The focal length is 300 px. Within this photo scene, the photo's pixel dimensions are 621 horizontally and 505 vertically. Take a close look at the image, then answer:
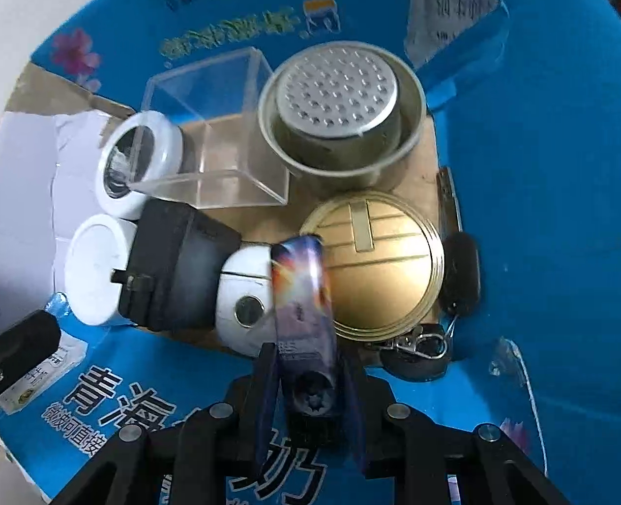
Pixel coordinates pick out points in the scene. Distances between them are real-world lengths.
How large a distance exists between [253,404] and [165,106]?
0.660 feet

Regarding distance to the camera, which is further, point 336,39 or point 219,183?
point 219,183

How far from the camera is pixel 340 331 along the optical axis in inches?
4.73

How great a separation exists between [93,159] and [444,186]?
0.243 meters

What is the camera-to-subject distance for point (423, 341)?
0.124 meters

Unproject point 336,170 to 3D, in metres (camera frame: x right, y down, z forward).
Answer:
(0.010, -0.032, 0.115)

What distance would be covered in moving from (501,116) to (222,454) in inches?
6.26

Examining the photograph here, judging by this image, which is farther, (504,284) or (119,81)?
(119,81)

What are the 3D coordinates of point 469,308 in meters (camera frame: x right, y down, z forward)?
(0.069, 0.023, 0.117)

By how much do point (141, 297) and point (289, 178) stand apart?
0.331 ft

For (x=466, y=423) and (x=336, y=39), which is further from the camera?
(x=336, y=39)

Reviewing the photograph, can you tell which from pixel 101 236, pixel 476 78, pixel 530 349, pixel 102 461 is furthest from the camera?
pixel 101 236

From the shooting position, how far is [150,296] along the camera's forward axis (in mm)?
120

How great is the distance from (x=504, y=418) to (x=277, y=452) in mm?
92

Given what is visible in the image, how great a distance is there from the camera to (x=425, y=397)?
4.48 inches

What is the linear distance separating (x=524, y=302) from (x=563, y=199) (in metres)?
0.041

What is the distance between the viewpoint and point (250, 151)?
11.6cm

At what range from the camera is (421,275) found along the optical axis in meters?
0.115

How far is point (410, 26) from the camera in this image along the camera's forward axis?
113 millimetres

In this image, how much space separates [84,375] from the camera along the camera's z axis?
133 mm

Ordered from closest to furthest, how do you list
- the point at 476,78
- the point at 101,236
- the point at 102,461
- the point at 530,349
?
the point at 102,461, the point at 530,349, the point at 476,78, the point at 101,236

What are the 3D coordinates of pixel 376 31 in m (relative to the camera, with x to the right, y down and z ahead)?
(0.033, -0.112, 0.121)

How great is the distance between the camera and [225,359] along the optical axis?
0.501 feet
